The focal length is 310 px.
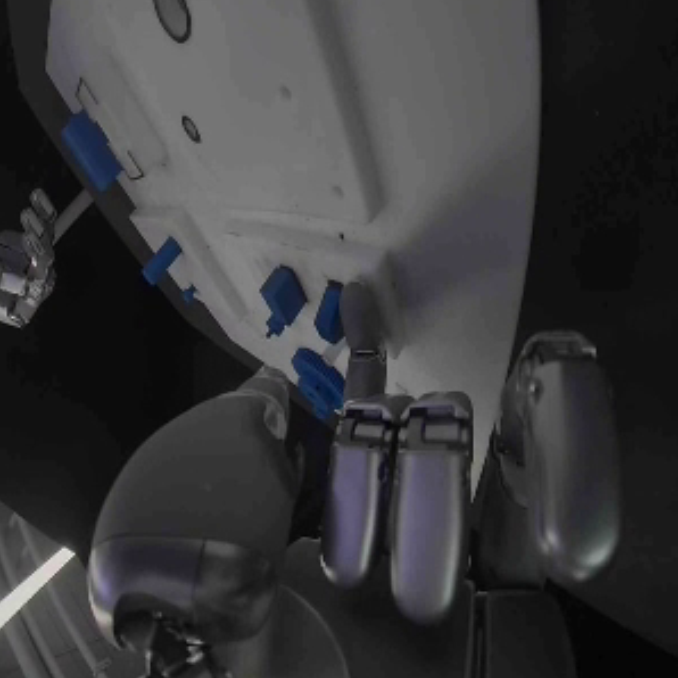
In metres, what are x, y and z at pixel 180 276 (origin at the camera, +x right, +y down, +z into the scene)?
(-0.182, -0.061, 0.327)

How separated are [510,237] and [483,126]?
28 millimetres

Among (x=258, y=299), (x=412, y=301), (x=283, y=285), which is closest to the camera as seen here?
(x=412, y=301)

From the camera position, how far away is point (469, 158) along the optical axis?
75 mm

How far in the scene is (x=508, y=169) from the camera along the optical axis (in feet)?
0.231

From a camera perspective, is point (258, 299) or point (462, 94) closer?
point (462, 94)

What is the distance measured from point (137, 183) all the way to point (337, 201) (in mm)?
261

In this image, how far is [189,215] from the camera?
0.741ft

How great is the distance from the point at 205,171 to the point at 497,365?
16.0 cm

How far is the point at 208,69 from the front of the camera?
93 mm

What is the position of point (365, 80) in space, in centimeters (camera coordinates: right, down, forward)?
(0.8, -5.9, 7.7)

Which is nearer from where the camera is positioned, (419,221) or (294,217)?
(419,221)

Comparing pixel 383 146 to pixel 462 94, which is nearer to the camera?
pixel 462 94

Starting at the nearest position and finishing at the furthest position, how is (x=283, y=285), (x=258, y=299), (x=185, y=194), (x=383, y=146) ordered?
1. (x=383, y=146)
2. (x=283, y=285)
3. (x=185, y=194)
4. (x=258, y=299)

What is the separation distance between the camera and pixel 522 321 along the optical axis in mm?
101

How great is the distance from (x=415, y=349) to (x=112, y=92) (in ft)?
0.710

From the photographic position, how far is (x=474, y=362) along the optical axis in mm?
131

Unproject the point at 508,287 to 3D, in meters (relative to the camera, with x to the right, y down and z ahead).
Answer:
(0.056, -0.014, 0.094)

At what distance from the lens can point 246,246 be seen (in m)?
0.176

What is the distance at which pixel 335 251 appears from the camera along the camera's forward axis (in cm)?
13.0

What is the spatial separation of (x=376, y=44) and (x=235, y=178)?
0.290ft

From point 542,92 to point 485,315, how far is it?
0.220ft

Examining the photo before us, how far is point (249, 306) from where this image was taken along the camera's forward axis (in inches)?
11.31
